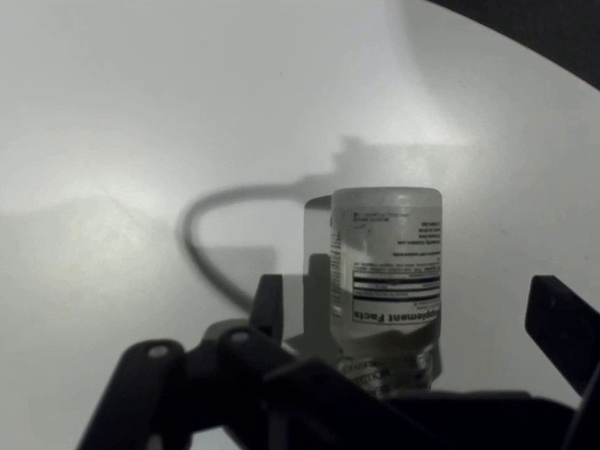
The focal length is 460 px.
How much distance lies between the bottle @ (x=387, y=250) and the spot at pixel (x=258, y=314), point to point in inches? 2.7 inches
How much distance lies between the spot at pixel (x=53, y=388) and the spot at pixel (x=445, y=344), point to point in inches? 7.3 inches
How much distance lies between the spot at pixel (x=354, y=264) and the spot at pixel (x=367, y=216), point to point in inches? 0.8 inches
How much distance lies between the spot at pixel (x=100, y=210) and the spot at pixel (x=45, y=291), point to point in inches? 1.7 inches
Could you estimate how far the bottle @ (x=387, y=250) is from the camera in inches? 6.9 inches
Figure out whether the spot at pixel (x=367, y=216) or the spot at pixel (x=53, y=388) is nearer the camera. The spot at pixel (x=367, y=216)
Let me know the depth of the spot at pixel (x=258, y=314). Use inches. 5.0 inches
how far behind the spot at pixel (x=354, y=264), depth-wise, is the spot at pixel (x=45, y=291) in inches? 1.3 inches
